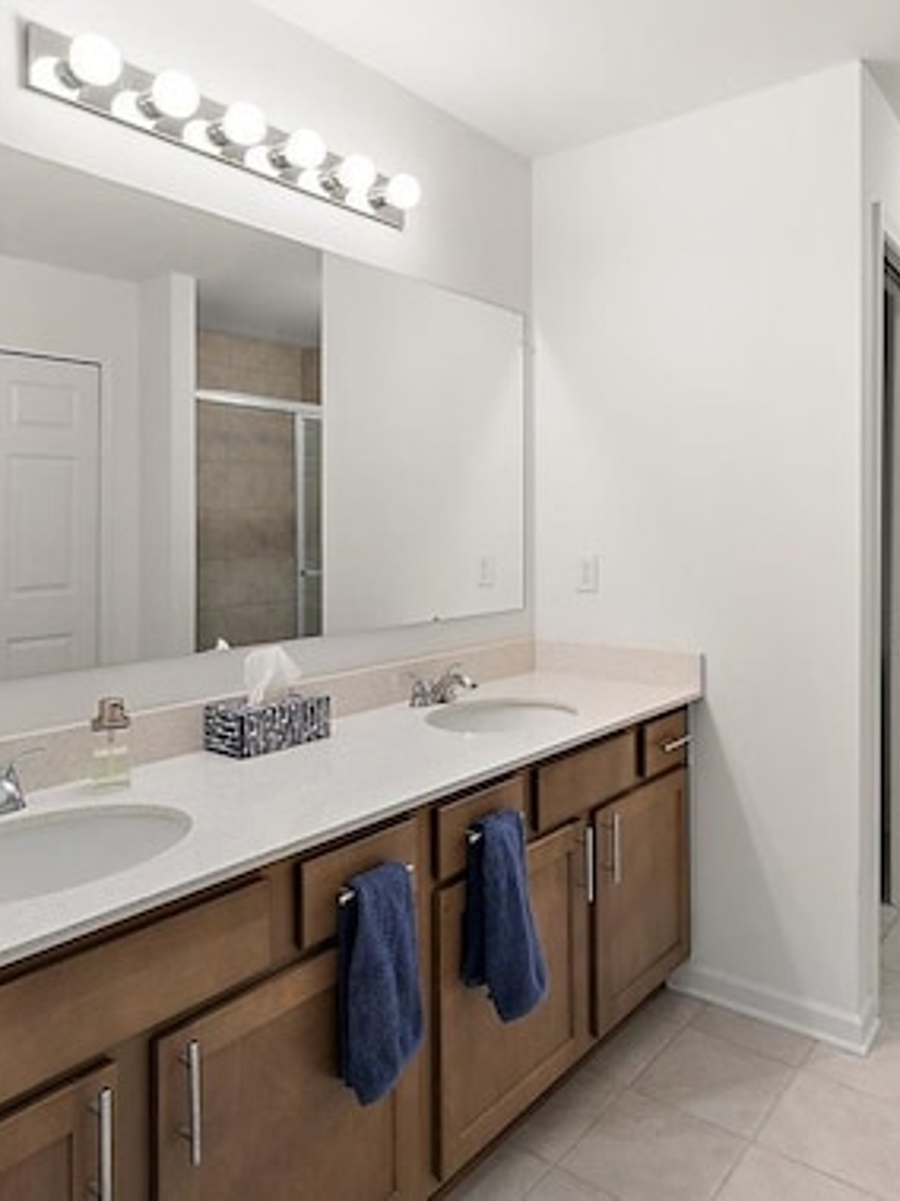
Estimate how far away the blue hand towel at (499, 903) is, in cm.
166.9
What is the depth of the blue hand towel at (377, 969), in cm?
141.2
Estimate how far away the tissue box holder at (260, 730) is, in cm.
184.4
